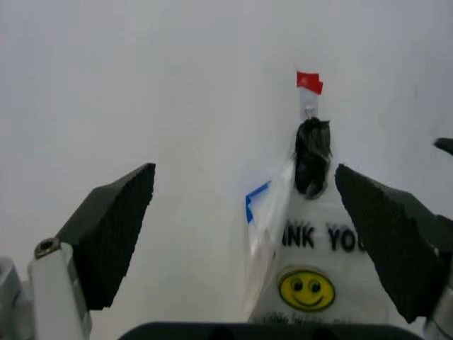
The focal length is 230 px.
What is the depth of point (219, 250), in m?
0.47
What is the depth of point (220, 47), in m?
0.46
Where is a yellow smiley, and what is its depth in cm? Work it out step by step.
Position in the image: (306, 288)
Edge pixels: (279, 288), (334, 290)
Size in pixels = sqrt((334 - 279)^2 + (290 - 288)^2) = 55 px
Real size ≈ 11.0 cm
Depth = focal length * real size / size in pixels = 230 * 11.0 / 55 = 46.0 cm
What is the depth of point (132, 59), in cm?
43.7
